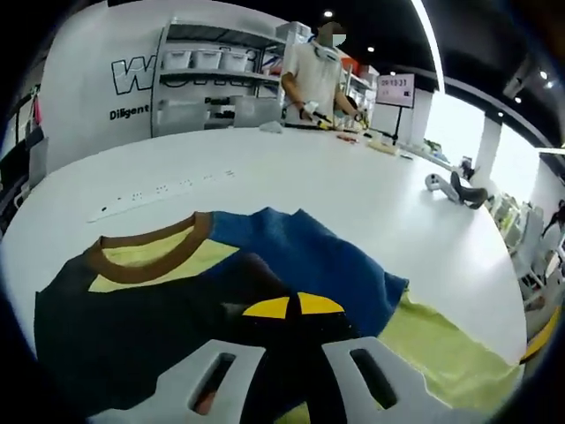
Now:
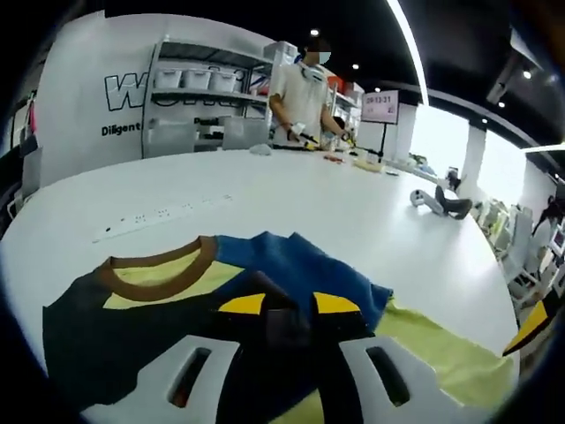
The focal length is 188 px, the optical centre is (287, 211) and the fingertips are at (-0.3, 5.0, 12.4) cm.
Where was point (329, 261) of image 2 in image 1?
[336, 242]
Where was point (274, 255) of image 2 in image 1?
[275, 234]
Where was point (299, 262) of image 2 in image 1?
[302, 243]
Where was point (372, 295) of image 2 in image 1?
[385, 285]
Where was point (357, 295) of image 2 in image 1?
[367, 284]
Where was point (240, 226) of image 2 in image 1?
[241, 203]
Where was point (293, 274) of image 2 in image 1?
[294, 254]
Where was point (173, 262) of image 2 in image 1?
[162, 241]
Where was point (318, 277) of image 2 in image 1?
[322, 259]
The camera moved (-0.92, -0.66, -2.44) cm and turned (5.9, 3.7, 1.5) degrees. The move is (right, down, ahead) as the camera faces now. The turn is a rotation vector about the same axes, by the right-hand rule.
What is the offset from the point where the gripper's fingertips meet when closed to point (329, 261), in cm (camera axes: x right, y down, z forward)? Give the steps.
Match in image 1: (336, 242)
Lens distortion: small
Without the rotation = (336, 242) rotated by (-5.9, -3.7, -1.5) degrees = (325, 261)
Parallax in x = 325 - 329 = -4 px, too small to triangulate
Depth ≈ 18.6 cm
Right of the camera ≈ 4.4 cm
Down from the camera ≈ 5.2 cm
Offset = (right, down, depth) - fingertips = (4.4, 5.2, 18.6) - (-0.3, 5.0, 12.4) = (4.7, 0.2, 6.2) cm
Is that point where the fingertips would close? no
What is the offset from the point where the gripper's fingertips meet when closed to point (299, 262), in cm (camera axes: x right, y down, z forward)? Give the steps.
Match in image 1: (302, 243)
Lens distortion: small
Without the rotation = (302, 243) rotated by (-5.9, -3.7, -1.5) degrees = (291, 263)
Parallax in x = 291 - 299 = -8 px, too small to triangulate
Depth ≈ 19.0 cm
Right of the camera ≈ 1.3 cm
Down from the camera ≈ 5.3 cm
Offset = (right, down, depth) - fingertips = (1.3, 5.3, 19.0) - (-0.3, 5.0, 12.4) = (1.6, 0.3, 6.6) cm
Is that point where the fingertips would close? no
